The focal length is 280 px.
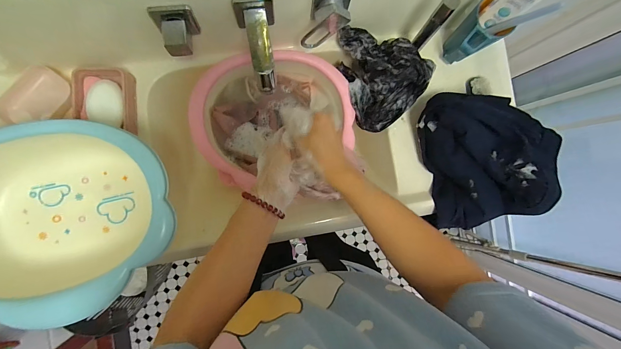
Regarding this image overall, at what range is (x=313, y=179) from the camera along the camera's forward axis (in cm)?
40.2

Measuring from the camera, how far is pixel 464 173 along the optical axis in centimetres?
49.6

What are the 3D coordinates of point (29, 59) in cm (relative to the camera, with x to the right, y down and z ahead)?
(-49.8, -20.4, 48.9)

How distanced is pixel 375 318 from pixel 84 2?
0.66 m

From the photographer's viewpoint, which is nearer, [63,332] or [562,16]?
[562,16]

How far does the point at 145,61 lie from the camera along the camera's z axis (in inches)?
20.98

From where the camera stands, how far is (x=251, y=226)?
0.35 meters

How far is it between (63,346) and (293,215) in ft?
3.39

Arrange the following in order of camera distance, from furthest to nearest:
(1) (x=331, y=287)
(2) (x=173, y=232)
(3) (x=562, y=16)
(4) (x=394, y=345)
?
(3) (x=562, y=16), (2) (x=173, y=232), (1) (x=331, y=287), (4) (x=394, y=345)

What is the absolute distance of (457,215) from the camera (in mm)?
538

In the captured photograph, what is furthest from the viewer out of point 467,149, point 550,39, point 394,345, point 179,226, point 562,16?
point 550,39

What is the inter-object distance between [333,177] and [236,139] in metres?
0.27

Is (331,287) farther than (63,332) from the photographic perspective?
No

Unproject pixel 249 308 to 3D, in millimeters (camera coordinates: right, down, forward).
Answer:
(-68, 148, 305)

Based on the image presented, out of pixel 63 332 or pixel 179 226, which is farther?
pixel 63 332

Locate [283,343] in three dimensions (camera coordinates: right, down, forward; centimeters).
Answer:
(-2.5, 15.2, 24.7)

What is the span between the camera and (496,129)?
18.65 inches

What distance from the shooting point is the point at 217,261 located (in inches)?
12.75

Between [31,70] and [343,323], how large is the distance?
64.2 centimetres

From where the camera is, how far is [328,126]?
0.36 metres

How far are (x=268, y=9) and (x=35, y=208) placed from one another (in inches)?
19.83

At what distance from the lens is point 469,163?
1.600 ft

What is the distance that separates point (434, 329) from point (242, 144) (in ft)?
1.47
